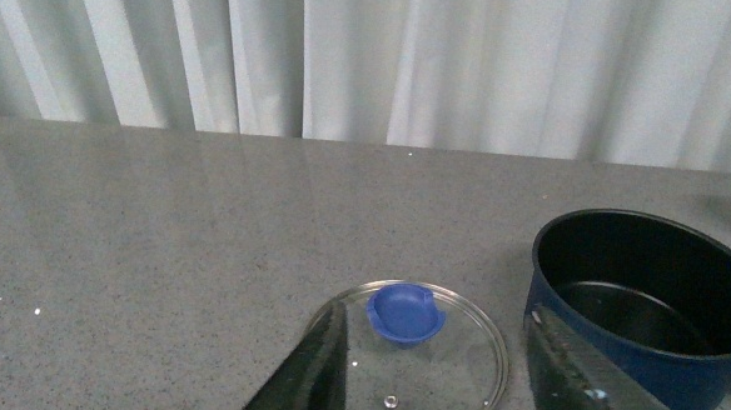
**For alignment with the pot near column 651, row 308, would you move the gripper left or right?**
The answer is right.

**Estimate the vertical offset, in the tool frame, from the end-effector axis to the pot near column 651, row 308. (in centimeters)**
The gripper's vertical error to the pot near column 651, row 308, expressed in its own frame, is 22.9 centimeters down.

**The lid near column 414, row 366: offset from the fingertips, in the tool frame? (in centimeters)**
It's 1.3 centimeters to the right, 23.0 centimeters down and 20.5 centimeters forward in the gripper's frame.

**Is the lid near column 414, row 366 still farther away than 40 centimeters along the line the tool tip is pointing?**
no

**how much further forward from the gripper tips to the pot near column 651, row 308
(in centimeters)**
About 27.3 centimeters along the axis.

